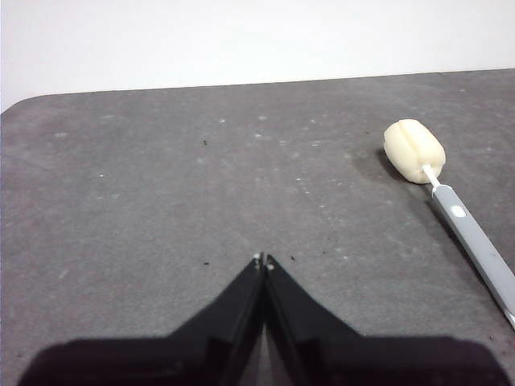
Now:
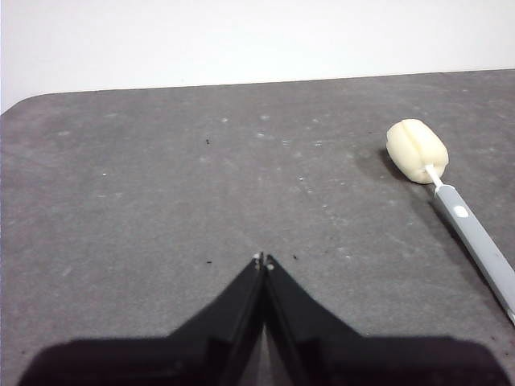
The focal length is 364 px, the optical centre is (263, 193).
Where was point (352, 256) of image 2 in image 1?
[349, 256]
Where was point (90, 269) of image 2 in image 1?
[87, 271]
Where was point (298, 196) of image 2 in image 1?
[296, 197]
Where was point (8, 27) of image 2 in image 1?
[5, 29]
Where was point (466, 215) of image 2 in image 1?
[463, 215]
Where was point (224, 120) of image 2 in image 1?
[222, 120]
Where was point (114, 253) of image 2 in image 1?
[111, 255]
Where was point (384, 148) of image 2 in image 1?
[381, 148]
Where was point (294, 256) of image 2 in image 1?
[292, 257]
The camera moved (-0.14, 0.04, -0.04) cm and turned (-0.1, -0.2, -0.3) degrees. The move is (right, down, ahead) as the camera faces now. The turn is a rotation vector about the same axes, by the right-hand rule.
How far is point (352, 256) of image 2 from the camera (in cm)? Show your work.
In image 1: (349, 256)
Lens distortion: small
With the camera's turn undone = (349, 256) rotated by (0.1, 0.2, 0.3) degrees = (350, 256)
Parallax in x = 350 − 352 = -2 px, too small to triangulate
Depth by eye ≈ 30.9 cm
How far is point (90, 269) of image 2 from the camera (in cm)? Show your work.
In image 1: (87, 271)
Lens distortion: small
With the camera's turn undone = (87, 271) rotated by (0.1, 0.2, 0.3) degrees = (88, 269)
Parallax in x = 88 − 90 = -2 px, too small to triangulate
Depth by eye ≈ 30.0 cm
